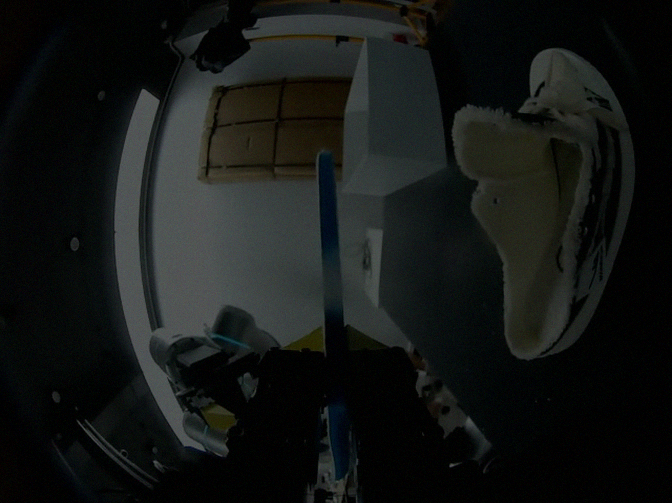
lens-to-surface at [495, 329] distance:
0.20 meters
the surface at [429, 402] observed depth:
1.33 meters
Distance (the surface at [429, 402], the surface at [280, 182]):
2.02 meters
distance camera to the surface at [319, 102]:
1.30 meters
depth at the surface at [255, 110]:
1.29 meters
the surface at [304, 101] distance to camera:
1.30 meters
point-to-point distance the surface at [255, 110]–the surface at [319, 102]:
0.46 meters
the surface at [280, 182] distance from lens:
1.46 meters
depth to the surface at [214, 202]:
1.43 meters
